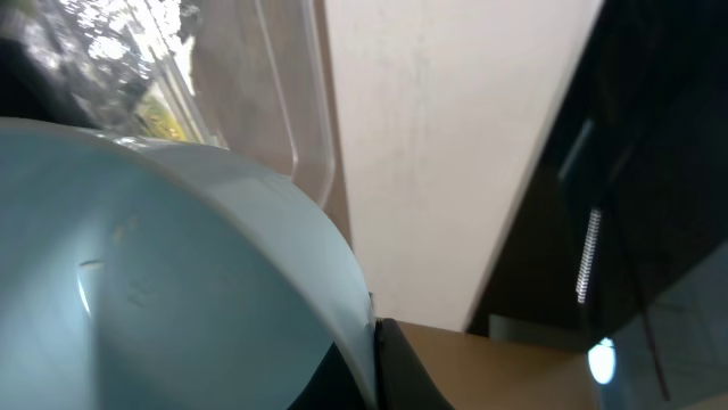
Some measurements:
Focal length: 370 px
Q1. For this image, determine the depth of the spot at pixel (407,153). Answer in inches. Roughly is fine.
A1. Roughly 28 in.

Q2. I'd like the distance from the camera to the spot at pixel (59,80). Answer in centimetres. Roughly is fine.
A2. 18 cm from the camera.

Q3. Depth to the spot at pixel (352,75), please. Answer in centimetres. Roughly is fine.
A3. I'd estimate 60 cm.

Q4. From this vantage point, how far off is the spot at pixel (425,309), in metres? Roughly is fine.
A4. 1.18 m.

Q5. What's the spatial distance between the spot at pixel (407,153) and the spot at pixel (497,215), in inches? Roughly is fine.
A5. 10 in

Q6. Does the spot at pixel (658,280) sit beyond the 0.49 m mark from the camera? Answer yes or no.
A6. yes

